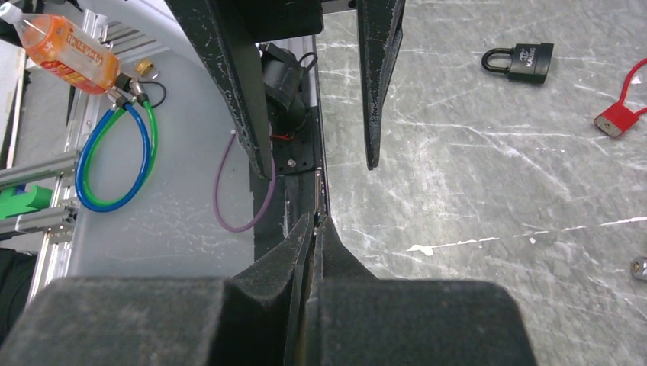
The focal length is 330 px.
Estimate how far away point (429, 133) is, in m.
0.491
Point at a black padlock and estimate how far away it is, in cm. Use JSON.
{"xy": [531, 56], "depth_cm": 45.8}
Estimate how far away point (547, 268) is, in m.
0.393
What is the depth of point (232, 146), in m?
0.582
